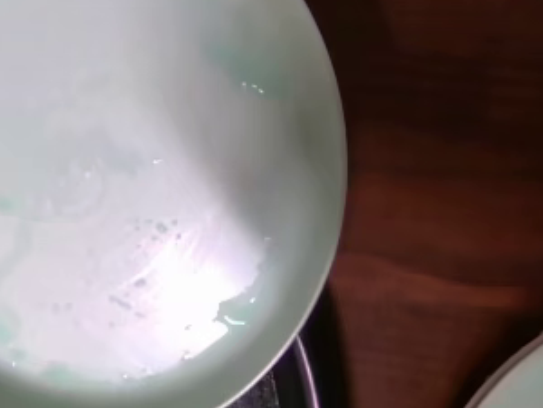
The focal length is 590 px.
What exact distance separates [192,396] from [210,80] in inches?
4.20

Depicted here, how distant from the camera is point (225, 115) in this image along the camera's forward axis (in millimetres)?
196

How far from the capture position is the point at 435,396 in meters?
0.214

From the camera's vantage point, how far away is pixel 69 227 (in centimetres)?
20.3

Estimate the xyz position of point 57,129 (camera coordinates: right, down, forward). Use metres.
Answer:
(-0.075, -0.026, 0.199)

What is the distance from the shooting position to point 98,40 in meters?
0.196

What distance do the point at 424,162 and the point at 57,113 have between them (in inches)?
5.11

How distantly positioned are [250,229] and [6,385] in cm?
10.9

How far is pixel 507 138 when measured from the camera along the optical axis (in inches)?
8.76

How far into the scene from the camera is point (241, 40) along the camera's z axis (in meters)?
0.191

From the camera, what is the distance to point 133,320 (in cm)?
20.5

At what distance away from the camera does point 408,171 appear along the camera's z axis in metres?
0.220

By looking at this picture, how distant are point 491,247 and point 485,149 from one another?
3.4 centimetres

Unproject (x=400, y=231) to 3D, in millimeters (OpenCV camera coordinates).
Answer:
(44, 10, 219)

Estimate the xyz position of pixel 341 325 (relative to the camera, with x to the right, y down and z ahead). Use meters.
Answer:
(0.024, 0.043, 0.215)

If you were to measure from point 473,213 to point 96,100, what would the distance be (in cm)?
13.6

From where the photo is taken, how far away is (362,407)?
213mm

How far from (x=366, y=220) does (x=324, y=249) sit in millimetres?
36
